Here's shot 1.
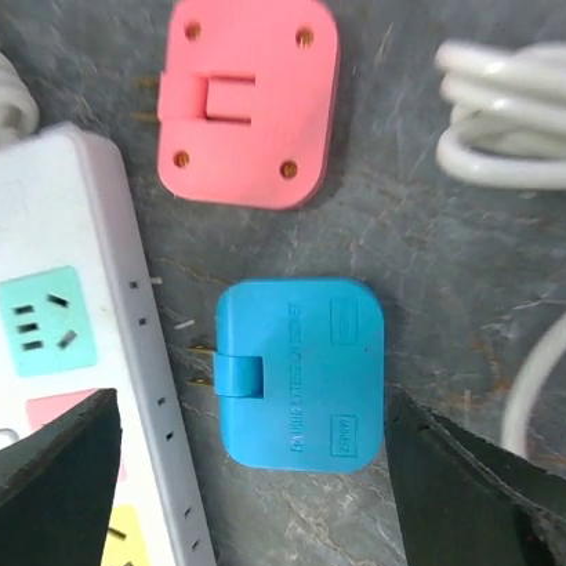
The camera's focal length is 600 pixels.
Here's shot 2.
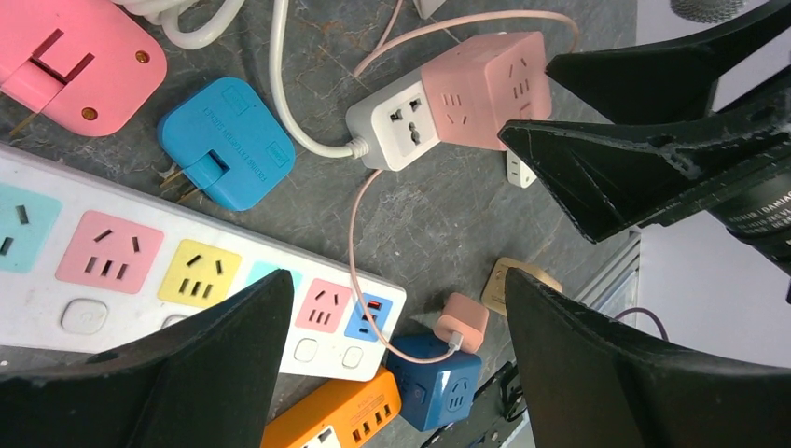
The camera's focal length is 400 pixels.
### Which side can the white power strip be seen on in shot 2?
left

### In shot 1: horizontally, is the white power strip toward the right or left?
left

